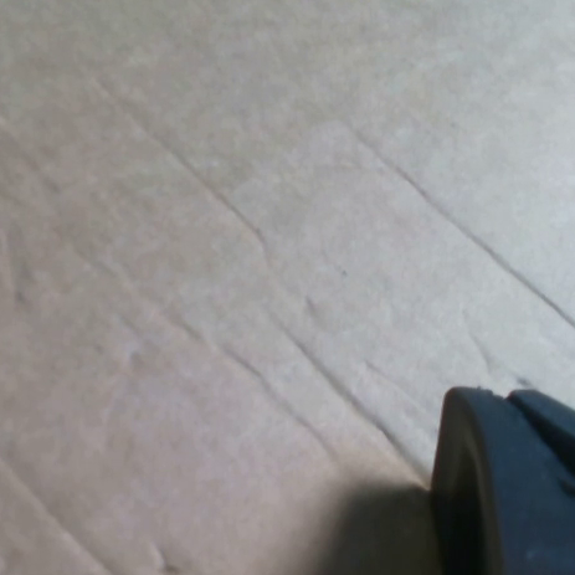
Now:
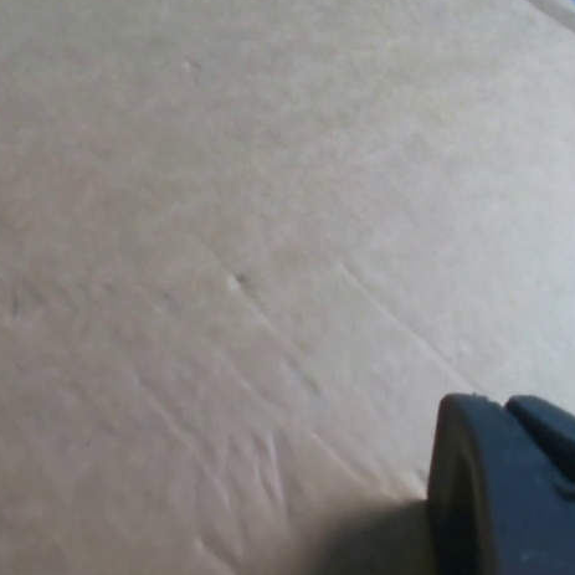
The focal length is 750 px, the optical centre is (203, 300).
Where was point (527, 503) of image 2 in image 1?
on the gripper
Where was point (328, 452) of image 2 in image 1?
[350, 368]
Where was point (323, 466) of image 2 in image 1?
[344, 383]
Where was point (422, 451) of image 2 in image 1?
[459, 377]
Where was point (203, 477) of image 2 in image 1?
[201, 382]
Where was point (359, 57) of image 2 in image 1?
out of view
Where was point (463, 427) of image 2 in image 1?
on the gripper
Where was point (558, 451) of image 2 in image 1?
on the gripper
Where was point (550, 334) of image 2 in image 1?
out of view
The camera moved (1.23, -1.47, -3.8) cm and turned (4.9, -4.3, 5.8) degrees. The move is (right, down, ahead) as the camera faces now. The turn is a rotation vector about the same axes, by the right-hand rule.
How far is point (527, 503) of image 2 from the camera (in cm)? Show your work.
Match in image 1: it moves with the camera, so can't triangulate
Estimated depth ≈ 8.6 cm
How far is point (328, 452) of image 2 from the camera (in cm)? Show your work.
Match in image 1: (350, 368)
Lens distortion: small
With the camera's turn undone = (350, 368) rotated by (-4.9, 4.3, -5.8) degrees = (421, 416)
Shift in x = 421 - 328 = 93 px
Pixels from centre = 421 - 203 = 218 px
Depth = (focal length × move right - pixels from centre × move ahead) / shift = (750 × 1.23 - 218 × (-3.8)) / 93 = (922.5 - (-828.4)) / 93 = 1750.9 / 93 = 18.8 cm
